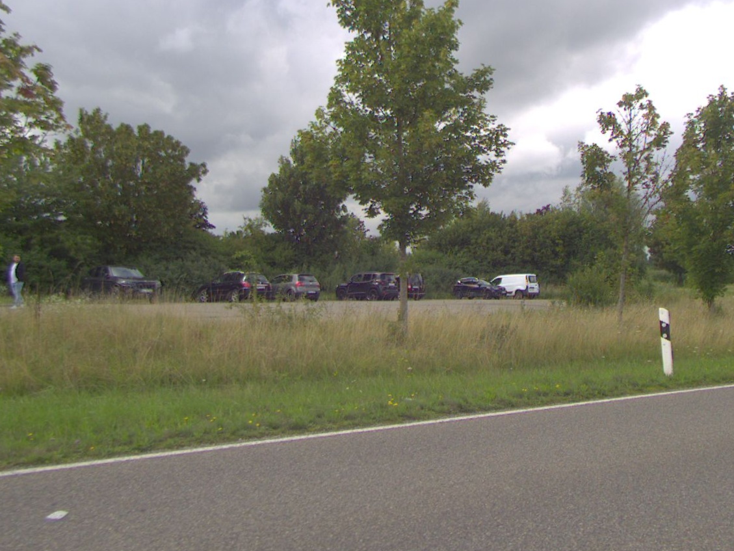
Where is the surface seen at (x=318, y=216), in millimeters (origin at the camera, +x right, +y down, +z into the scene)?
(-3488, -4002, 45749)

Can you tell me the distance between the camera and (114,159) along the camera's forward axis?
34434mm

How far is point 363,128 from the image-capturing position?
12183 millimetres

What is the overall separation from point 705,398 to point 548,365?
2.47m

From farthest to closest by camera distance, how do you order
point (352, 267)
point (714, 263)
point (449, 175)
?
point (352, 267), point (714, 263), point (449, 175)

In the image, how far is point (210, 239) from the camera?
4112 centimetres

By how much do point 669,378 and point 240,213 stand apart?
130ft

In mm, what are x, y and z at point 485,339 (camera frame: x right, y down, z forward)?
(2278, 1186, 12266)

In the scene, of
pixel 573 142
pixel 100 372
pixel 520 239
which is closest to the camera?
pixel 100 372

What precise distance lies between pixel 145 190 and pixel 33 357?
29.8 meters

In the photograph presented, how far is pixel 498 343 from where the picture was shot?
39.8 ft

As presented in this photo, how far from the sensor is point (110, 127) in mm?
34997

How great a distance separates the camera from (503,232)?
56935 mm

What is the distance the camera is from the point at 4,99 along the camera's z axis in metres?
9.44

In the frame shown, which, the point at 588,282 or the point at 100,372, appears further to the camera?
the point at 588,282

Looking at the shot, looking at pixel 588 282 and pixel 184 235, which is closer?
pixel 588 282

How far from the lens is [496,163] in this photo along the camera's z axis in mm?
12534

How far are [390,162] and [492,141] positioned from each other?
1938mm

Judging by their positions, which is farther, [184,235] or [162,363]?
[184,235]

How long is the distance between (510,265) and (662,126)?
38.3 metres

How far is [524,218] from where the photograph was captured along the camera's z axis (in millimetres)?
56420

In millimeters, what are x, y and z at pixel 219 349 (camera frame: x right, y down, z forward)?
(-2121, 1013, 9249)

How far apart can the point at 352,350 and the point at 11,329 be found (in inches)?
211
